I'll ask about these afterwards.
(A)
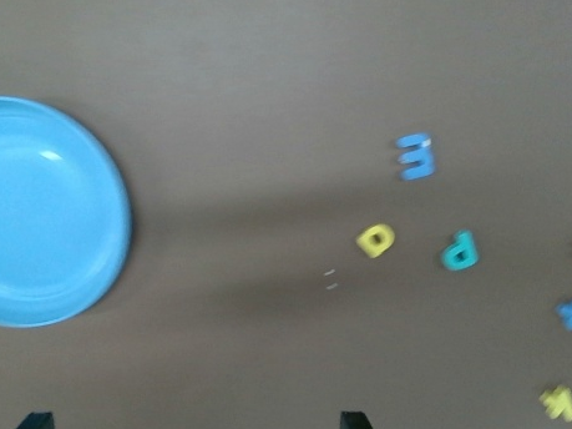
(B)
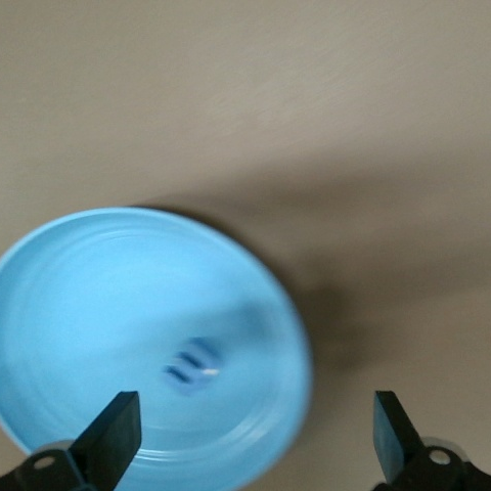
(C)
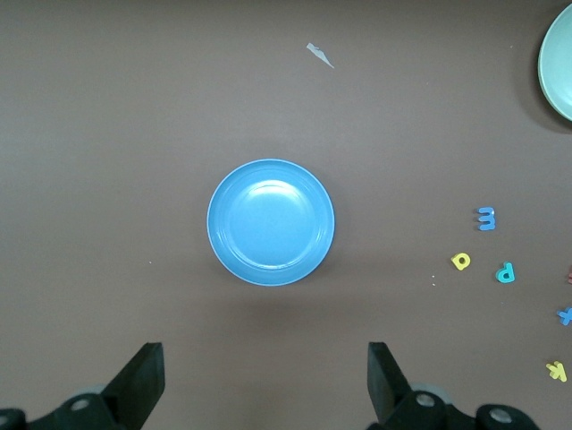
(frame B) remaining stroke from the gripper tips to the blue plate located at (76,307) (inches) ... 3.1
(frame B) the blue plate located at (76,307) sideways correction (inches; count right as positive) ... -4.6
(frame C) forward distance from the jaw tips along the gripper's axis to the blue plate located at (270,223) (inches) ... 15.5
